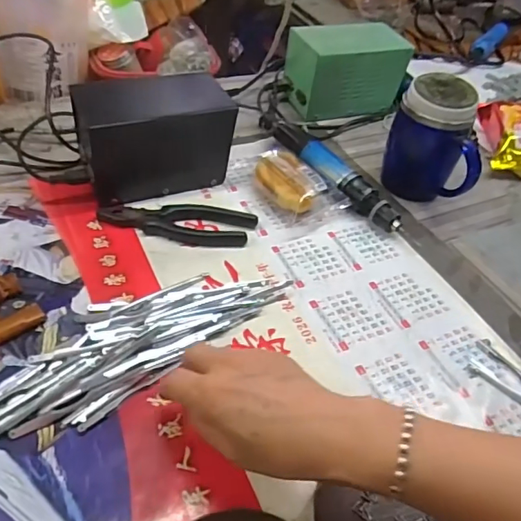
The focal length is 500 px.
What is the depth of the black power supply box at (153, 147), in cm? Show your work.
Edge pixels: (73, 114), (237, 114)
Physical span across the line of sight ~ 18.8 cm
Span in the image = 237 - 73 = 164 px
Distance from the camera = focal length * physical span / span in the image = 500 * 18.8 / 164 = 57.3 cm
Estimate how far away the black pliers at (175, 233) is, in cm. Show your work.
Edge pixels: (97, 215), (256, 228)
Physical span across the line of sight ~ 17.2 cm
Span in the image = sqrt((256 - 97)**2 + (228 - 215)**2) = 160 px
Distance from the camera = focal length * physical span / span in the image = 500 * 17.2 / 160 = 53.8 cm
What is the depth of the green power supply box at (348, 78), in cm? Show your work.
Edge pixels: (285, 58), (411, 58)
Physical span across the line of sight ~ 18.8 cm
Span in the image = 411 - 285 = 126 px
Distance from the camera = focal length * physical span / span in the image = 500 * 18.8 / 126 = 74.6 cm
